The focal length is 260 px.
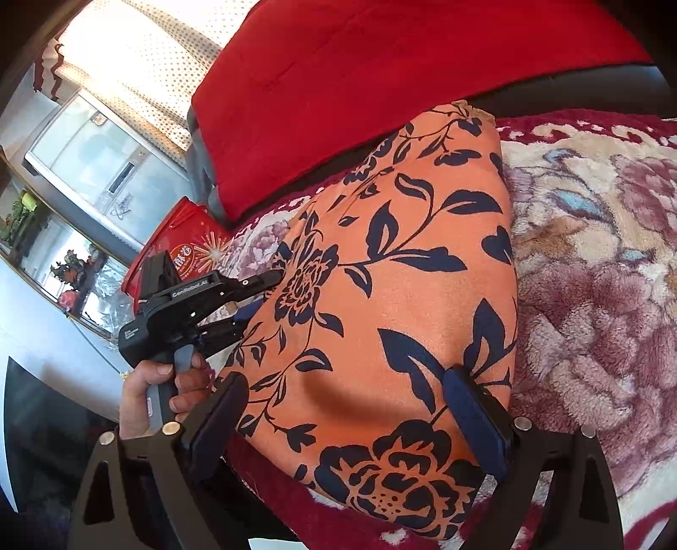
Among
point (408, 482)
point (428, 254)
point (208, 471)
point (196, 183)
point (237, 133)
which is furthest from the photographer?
point (196, 183)

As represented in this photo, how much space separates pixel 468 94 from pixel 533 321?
1.056 feet

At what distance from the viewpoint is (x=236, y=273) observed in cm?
41.5

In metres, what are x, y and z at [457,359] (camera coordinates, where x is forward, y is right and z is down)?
(0.103, 0.051, 0.027)

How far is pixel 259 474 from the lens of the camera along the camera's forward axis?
7.38 inches

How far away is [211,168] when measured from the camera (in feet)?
2.45

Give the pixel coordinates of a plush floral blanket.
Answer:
(593,275)

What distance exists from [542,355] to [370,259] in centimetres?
10.7

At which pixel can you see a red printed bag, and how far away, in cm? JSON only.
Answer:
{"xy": [185, 241], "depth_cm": 57.3}

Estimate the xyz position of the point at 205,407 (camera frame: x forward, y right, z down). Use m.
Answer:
(0.081, -0.050, 0.040)

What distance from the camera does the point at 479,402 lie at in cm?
7.8

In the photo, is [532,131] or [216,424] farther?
[532,131]

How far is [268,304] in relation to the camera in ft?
0.74

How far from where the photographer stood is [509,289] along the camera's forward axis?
0.10m

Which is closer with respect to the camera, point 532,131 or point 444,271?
point 444,271

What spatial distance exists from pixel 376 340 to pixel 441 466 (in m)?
0.07

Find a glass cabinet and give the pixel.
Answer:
(93, 169)

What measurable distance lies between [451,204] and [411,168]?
0.05 metres

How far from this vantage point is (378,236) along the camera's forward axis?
146 millimetres

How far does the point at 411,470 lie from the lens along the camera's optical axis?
0.313ft
